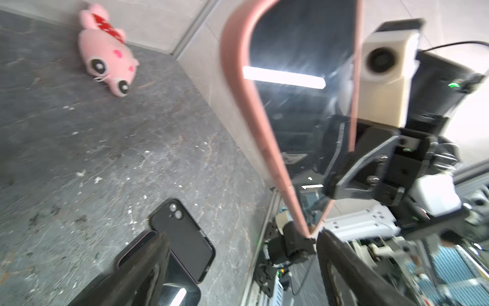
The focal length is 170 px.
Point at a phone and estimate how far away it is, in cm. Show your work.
Location: (172, 220)
Endpoints: (160, 207), (209, 268)
Size in pixels = √((209 − 160)² + (268 − 207)²) = 78 px
Actual size ≈ 15.5 cm
Depth = focal length × actual size ÷ size in pixels = 170 × 15.5 ÷ 78 = 33.8 cm
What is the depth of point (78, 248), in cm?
23.3
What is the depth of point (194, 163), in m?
0.486
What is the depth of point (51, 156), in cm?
26.1
